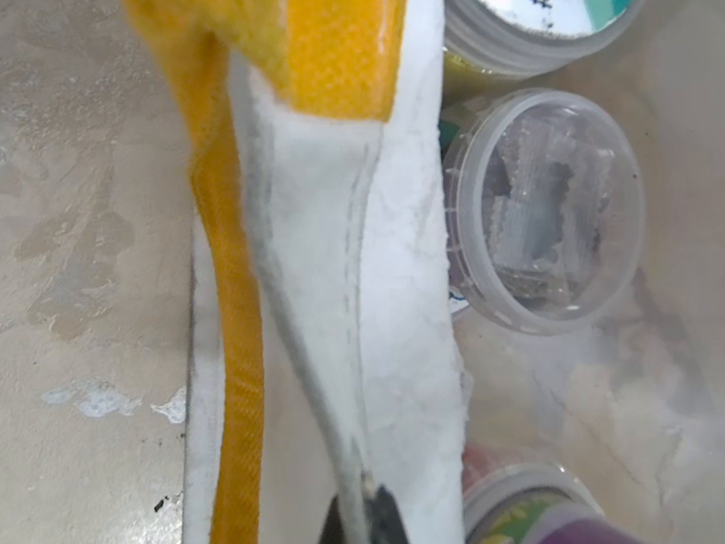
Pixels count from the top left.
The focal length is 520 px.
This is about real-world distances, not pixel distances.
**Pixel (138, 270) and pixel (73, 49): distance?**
Close to 101 millimetres.

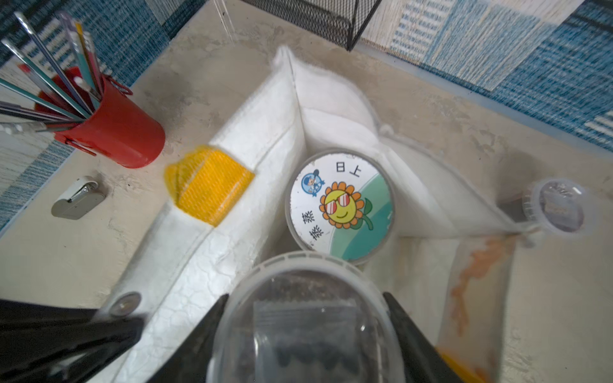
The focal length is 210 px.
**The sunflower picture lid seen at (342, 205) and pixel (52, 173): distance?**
Close to 527 millimetres.

